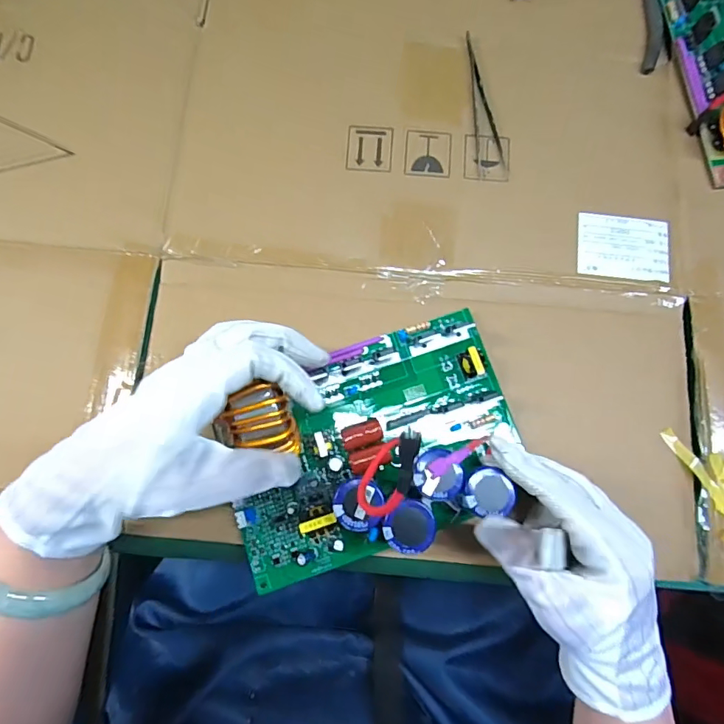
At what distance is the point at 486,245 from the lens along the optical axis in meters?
0.37

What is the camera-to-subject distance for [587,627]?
0.25 meters

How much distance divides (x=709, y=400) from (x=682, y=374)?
0.080 feet

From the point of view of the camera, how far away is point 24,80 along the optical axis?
38.7cm

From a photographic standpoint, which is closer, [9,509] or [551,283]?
[9,509]

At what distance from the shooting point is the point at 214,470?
0.24 metres

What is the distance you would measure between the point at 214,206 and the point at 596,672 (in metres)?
0.40

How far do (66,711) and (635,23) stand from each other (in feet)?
2.13

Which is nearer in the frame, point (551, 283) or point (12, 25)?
point (551, 283)

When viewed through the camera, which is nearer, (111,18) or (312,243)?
(312,243)

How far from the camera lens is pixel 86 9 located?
408 mm

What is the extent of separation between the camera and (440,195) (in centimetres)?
37.1

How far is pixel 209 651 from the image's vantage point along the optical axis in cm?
36.5

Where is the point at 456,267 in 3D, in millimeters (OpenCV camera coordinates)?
(71, -72, 360)

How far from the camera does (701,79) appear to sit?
1.242 ft

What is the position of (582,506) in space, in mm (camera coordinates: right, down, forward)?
(121, 79, 261)

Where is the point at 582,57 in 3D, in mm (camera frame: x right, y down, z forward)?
(185, -255, 399)

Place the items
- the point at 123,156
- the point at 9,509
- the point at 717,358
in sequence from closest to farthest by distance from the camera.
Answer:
the point at 9,509
the point at 717,358
the point at 123,156

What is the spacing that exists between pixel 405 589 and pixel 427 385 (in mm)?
196

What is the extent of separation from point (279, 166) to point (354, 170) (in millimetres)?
60

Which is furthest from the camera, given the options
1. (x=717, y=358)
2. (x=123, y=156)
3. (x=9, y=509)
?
(x=123, y=156)

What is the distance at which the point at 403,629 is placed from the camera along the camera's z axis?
397 millimetres

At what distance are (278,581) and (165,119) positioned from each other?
36.4 centimetres
